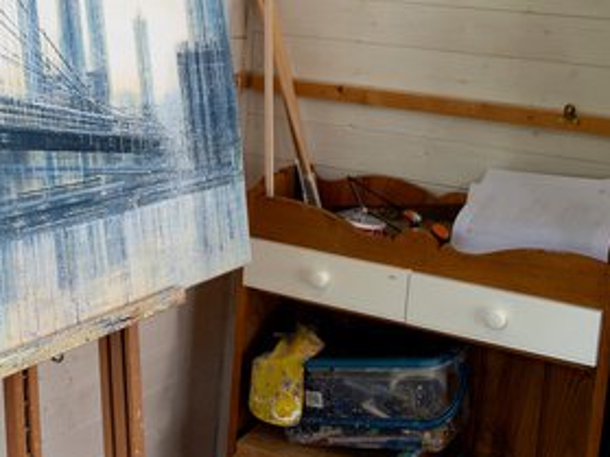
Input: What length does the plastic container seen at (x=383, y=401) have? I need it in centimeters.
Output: 28.9
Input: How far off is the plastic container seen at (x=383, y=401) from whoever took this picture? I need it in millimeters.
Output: 2909
